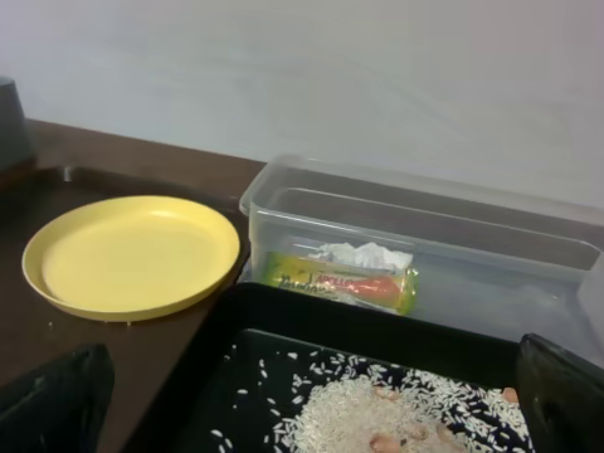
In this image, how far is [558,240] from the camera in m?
0.38

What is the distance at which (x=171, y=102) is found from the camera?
625 millimetres

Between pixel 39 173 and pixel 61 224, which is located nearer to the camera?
pixel 61 224

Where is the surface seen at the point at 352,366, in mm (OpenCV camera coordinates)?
(38, 105, 306)

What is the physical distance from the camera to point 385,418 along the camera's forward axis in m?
0.27

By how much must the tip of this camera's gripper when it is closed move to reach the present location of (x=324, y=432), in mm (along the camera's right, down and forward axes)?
(13, 95, 162)

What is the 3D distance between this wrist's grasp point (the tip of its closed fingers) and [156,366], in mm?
229

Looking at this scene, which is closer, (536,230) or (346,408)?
(346,408)

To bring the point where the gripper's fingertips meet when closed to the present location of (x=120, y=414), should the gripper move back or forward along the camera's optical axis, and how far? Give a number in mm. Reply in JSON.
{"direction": "forward", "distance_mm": 160}

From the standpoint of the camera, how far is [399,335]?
0.30 meters

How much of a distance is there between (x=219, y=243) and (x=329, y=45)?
12.21 inches

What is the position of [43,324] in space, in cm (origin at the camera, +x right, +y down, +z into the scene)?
(-19.8, 7.5, 31.1)

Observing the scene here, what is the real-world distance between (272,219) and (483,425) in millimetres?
202

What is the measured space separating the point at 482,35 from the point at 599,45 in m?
0.13

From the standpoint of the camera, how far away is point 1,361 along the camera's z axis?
0.28m

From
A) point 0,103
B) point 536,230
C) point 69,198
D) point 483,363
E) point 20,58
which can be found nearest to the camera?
point 483,363

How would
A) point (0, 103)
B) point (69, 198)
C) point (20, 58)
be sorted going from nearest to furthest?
point (69, 198) < point (0, 103) < point (20, 58)

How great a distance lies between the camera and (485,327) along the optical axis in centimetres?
34.0

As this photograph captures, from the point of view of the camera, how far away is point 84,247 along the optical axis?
39.2 cm

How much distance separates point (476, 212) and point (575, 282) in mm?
124

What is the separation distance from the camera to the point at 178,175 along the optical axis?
56.2cm

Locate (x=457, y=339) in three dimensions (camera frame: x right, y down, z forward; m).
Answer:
(0.113, 0.082, 0.295)

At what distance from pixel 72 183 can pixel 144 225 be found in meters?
0.15

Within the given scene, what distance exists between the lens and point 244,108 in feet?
1.98

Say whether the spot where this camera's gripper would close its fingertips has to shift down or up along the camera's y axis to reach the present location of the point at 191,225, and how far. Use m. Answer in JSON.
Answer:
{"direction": "up", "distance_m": 0.035}

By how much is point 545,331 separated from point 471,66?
0.34 meters

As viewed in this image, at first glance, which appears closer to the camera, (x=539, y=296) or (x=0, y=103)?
(x=539, y=296)
